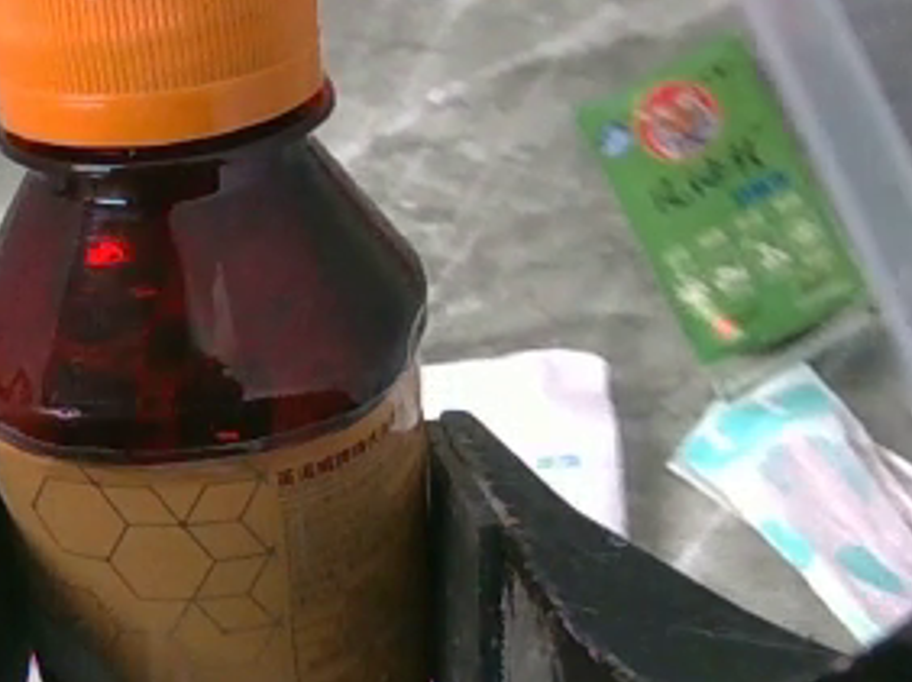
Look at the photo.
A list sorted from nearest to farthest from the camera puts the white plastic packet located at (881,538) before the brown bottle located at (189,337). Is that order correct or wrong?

wrong

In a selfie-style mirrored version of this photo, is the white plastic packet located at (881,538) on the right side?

no

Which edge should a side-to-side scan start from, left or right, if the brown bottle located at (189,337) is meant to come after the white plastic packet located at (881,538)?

right

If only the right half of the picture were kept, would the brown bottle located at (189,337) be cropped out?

yes

